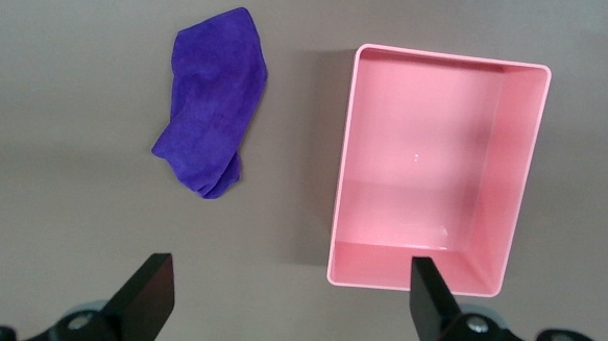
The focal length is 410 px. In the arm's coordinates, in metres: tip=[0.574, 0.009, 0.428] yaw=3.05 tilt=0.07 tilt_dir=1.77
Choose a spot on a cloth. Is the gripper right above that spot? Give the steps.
Cloth: pixel (219, 69)
Spot straight below the gripper: (306, 103)
Gap right in the image ≈ -0.120 m
Gap up in the image ≈ 0.053 m
Image right, in the arm's axes = (cos(yaw), sin(yaw)) = (cos(3.05), sin(3.05)) = (-0.996, 0.091)
Image up, in the arm's axes = (-sin(yaw), cos(yaw)) = (-0.091, -0.996)
Move = gap right × image right + gap up × image up = -0.120 × (-0.996, 0.091) + 0.053 × (-0.091, -0.996) = (0.115, -0.064) m
New position = tip + move = (0.574, 0.009) + (0.115, -0.064) = (0.689, -0.055) m
Length of the move = √(0.115² + (-0.064)²) = 0.132 m
Lined up (within 0.02 m)? 0.132 ≥ 0.02, so no
